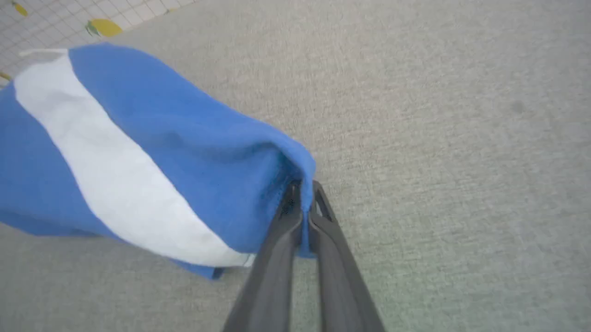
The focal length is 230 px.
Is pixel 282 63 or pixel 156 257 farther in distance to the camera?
pixel 282 63

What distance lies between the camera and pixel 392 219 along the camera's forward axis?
4.49 inches

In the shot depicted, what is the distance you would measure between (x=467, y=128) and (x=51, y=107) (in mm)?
229

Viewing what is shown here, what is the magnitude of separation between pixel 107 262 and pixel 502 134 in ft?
0.805

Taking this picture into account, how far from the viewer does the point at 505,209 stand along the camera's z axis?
10.5 centimetres

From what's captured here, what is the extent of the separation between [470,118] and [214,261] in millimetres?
152

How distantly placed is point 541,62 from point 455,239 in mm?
128

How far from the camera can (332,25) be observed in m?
0.185

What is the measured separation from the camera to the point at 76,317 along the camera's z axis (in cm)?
13.3

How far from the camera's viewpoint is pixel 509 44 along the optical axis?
0.142 meters

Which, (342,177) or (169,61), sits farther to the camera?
(169,61)

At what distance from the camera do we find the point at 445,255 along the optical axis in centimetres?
10.4

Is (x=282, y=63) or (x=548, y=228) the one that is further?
(x=282, y=63)

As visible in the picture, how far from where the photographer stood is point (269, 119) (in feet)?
0.510

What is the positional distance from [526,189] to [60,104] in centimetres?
24.4

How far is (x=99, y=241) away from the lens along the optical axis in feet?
0.488

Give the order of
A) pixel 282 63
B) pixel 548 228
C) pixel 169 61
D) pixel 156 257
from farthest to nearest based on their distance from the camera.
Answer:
pixel 169 61 → pixel 282 63 → pixel 156 257 → pixel 548 228

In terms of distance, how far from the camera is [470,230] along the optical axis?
10.5 centimetres

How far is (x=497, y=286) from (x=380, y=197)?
61 millimetres

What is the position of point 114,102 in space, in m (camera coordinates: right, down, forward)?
(-0.096, -0.033, 0.118)

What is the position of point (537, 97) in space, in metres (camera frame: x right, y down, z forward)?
(0.137, -0.039, 0.124)

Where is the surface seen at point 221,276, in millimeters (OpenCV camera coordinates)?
(-40, 60, 122)

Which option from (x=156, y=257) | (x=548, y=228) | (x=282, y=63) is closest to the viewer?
(x=548, y=228)
